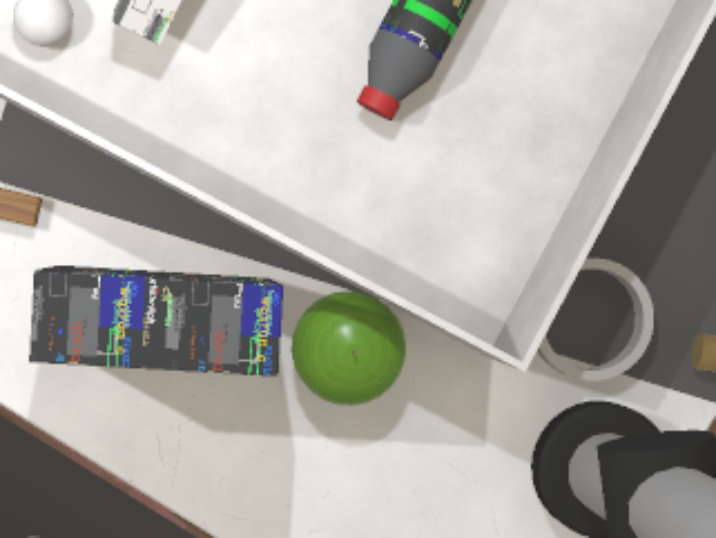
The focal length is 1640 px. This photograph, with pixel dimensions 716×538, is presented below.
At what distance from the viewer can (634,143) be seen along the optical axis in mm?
1141

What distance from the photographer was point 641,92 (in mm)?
1204

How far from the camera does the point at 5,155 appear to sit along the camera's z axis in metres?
1.204

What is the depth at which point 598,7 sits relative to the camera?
1.245 m

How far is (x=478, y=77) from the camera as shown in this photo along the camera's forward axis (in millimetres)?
1237
